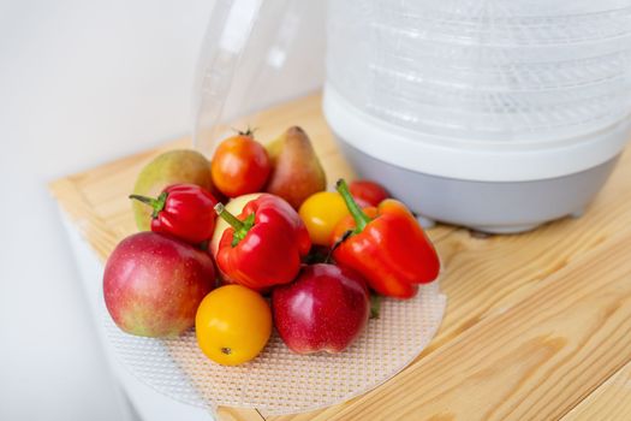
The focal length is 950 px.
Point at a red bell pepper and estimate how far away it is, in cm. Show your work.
Pixel: (386, 247)
Opposite edges: (337, 187), (424, 283)
Apparent size = sqrt((424 - 337)**2 + (283 - 187)**2) = 130 px
Real size ~ 10.3 cm
Distance = focal length * real size / apparent size = 950 * 10.3 / 130 = 75.3 cm
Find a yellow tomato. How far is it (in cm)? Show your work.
Pixel: (232, 325)
Opposite edges: (218, 361), (248, 289)
Apparent size = sqrt((248 - 218)**2 + (361 - 289)**2) = 78 px
Real size ~ 5.8 cm
Distance = focal length * real size / apparent size = 950 * 5.8 / 78 = 70.6 cm
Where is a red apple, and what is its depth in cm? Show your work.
Pixel: (156, 284)
Opposite edges: (106, 303), (212, 262)
Apparent size = sqrt((212 - 106)**2 + (303 - 262)**2) = 114 px
Real size ~ 8.6 cm
Distance = focal length * real size / apparent size = 950 * 8.6 / 114 = 71.7 cm
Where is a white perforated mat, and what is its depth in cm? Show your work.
Pixel: (285, 366)
Opposite edges: (138, 378), (429, 339)
Apparent size = sqrt((429 - 138)**2 + (378 - 339)**2) = 294 px
Real size ~ 22.0 cm
Distance = focal length * real size / apparent size = 950 * 22.0 / 294 = 71.1 cm
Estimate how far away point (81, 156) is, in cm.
94.0
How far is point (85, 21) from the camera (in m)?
0.88
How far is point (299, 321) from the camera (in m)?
0.71
